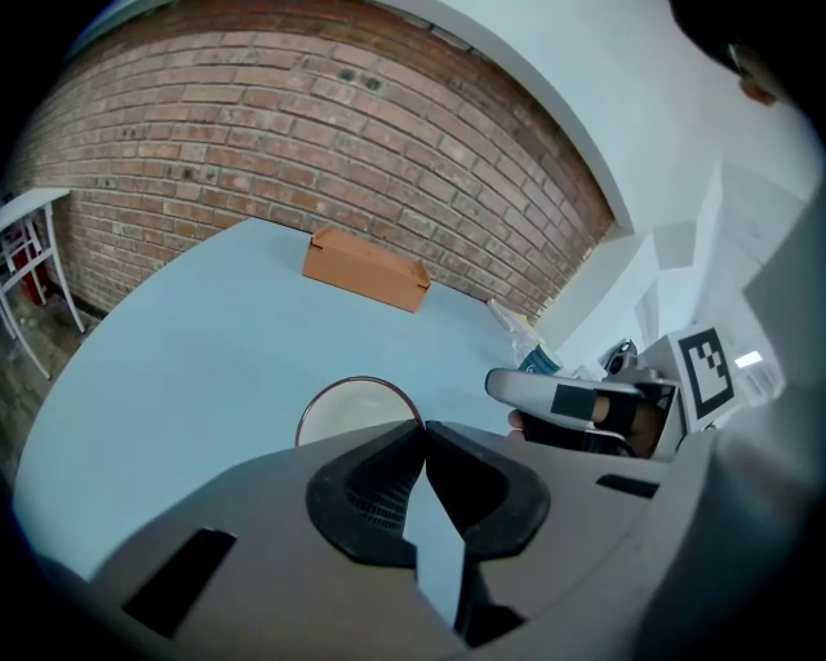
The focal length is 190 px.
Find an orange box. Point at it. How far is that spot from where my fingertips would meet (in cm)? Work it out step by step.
Where the fingertips would meet: pixel (429, 417), depth ≈ 11.0 cm
Orange box: pixel (367, 270), depth ≈ 34.4 cm
Ahead = object depth - fingertip depth = 34.4 - 11.0 = 23.4 cm
Right of the fingertips ≈ -9.7 cm
Down from the fingertips ≈ -15.8 cm
Distance = sqrt(ahead^2 + right^2 + down^2) = sqrt(23.4^2 + (-9.7)^2 + (-15.8)^2) = 29.9 cm
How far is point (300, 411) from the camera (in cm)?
17.1
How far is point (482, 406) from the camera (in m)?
0.303
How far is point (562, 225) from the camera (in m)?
0.599
